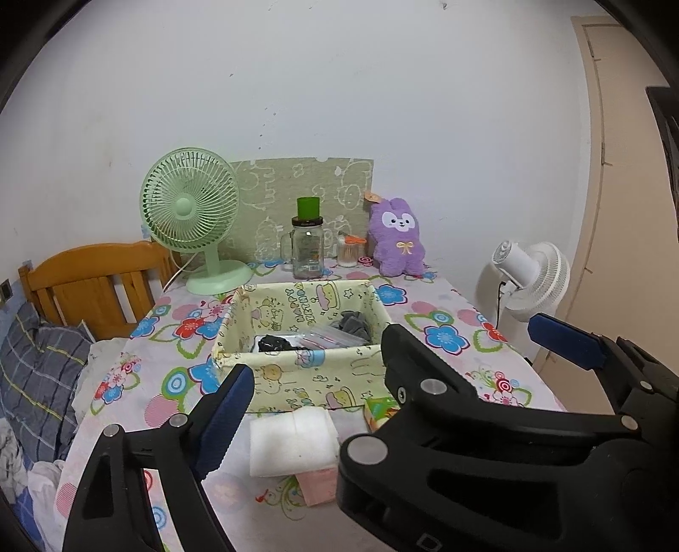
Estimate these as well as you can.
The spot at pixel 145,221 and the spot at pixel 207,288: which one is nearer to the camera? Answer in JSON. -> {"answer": "spot at pixel 145,221"}
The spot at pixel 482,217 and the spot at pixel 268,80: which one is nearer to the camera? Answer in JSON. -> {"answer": "spot at pixel 268,80"}
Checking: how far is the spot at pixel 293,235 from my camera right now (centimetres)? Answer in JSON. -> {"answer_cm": 56.4}
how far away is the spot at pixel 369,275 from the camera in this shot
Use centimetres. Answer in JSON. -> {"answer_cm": 63.2}
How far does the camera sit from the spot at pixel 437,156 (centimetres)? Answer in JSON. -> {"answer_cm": 64.3}
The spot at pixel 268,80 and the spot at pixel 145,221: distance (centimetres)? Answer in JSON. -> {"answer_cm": 45.4}
